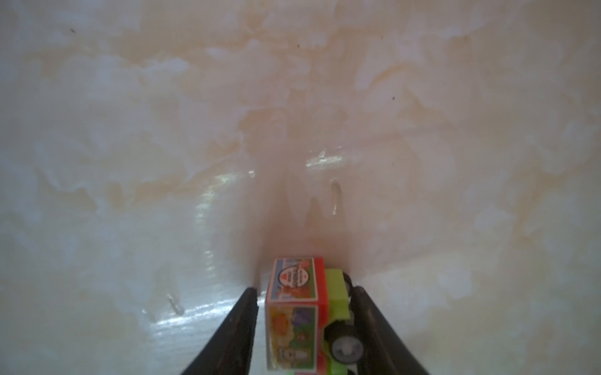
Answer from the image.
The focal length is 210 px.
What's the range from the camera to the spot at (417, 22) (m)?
approximately 0.086 m
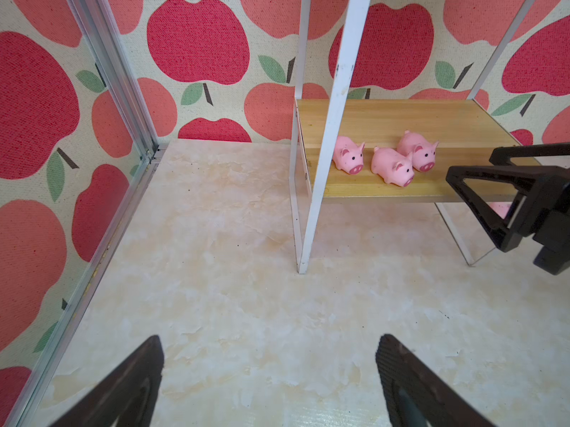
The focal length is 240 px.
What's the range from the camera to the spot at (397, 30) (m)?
approximately 0.433 m
